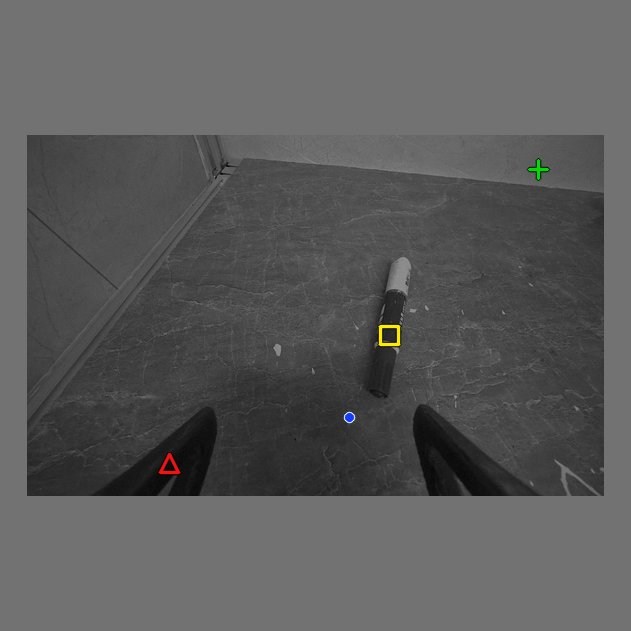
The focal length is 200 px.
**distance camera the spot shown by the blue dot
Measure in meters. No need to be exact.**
Around 0.14 meters

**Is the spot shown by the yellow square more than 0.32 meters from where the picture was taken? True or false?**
False

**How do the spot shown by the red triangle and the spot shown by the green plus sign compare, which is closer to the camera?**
The spot shown by the red triangle

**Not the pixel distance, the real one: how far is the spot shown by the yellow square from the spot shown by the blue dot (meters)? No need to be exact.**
Around 0.06 meters

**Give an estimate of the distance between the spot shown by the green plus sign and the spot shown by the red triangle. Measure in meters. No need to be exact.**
Around 0.57 meters

